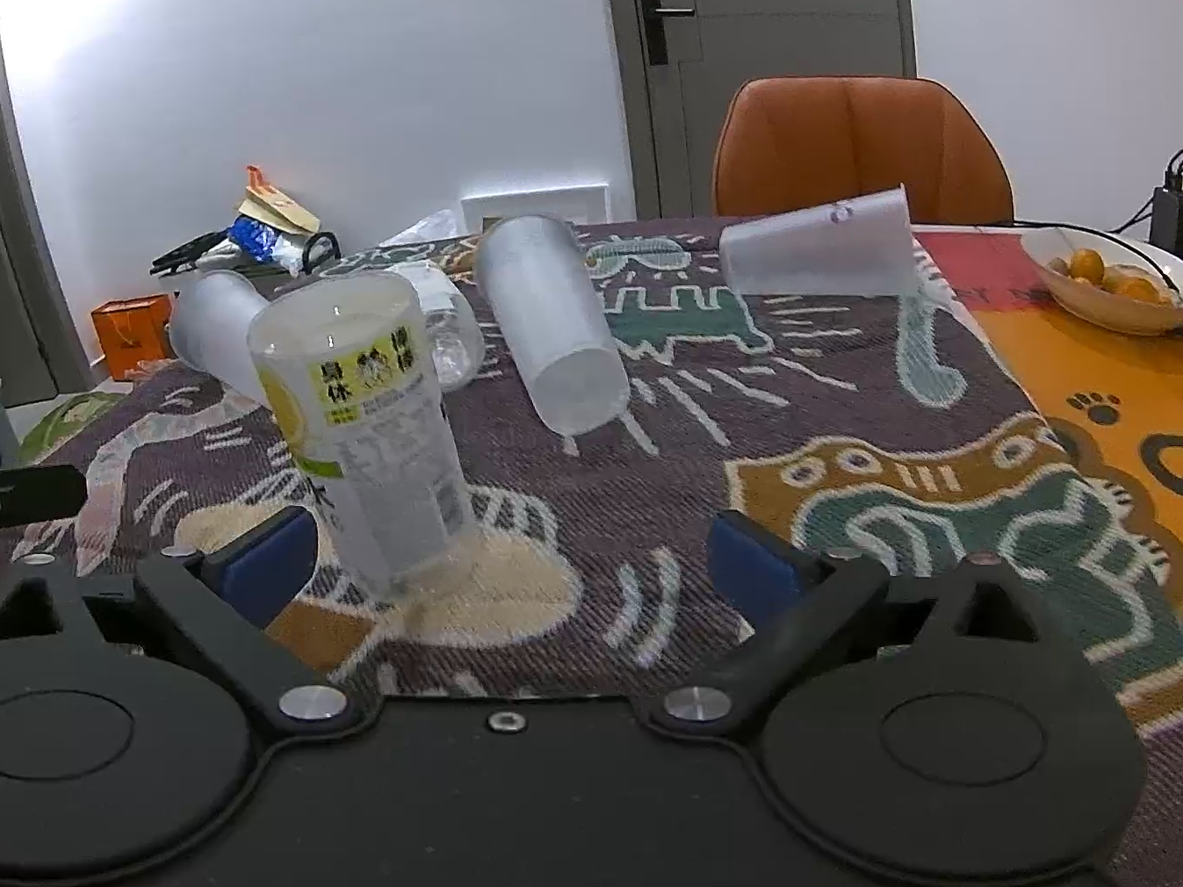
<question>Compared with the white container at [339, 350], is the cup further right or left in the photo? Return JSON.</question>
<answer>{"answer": "right"}</answer>
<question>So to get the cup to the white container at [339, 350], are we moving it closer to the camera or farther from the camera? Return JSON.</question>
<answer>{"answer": "closer"}</answer>
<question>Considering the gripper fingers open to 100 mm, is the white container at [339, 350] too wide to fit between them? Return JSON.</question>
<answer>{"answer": false}</answer>
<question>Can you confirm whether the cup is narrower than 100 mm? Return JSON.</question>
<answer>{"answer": true}</answer>
